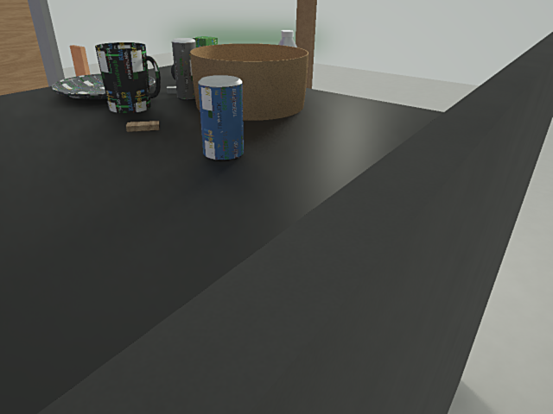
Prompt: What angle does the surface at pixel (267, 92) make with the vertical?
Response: about 2°

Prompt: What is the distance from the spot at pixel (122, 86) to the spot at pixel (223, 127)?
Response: about 35.2 cm

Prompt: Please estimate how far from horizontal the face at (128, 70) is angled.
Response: about 88°

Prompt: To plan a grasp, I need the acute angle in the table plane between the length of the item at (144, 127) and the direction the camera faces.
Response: about 77°

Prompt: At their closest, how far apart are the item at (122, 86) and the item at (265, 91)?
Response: about 6.7 cm

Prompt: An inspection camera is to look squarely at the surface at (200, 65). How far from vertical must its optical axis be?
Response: about 89°

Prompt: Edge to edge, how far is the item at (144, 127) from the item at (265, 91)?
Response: about 11.7 cm

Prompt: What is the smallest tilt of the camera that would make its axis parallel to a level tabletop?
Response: about 29°

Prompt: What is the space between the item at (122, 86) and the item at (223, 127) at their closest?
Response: about 26.7 cm

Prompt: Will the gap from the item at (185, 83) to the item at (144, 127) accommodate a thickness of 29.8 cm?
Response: no

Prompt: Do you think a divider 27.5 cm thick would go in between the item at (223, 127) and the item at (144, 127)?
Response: no

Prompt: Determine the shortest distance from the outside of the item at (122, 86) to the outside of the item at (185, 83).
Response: about 6.7 cm

